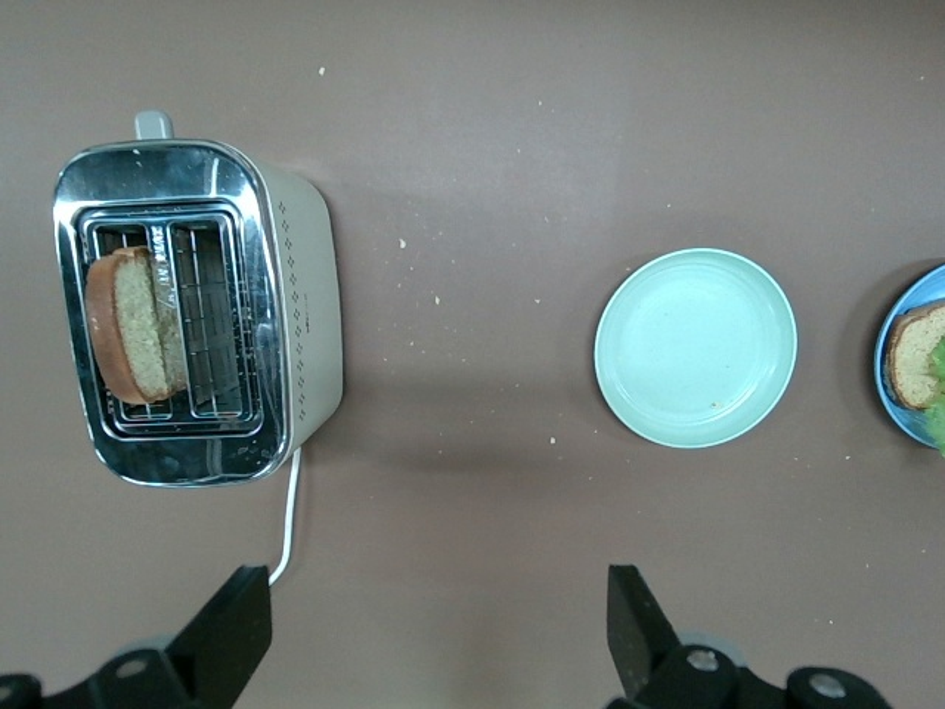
Would tapping the toaster from the right move it closer to the middle of the image? No.
If you faced the camera, which of your ears, right or left, would be nearer to the toaster? Right.
